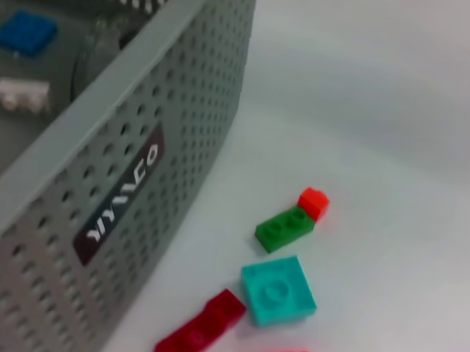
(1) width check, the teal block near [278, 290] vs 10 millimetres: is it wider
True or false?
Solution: True
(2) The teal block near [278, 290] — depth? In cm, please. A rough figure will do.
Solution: 27 centimetres
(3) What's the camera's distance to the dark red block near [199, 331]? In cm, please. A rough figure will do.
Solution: 26 centimetres
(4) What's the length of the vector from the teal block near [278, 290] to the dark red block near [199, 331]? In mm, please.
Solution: 46 millimetres
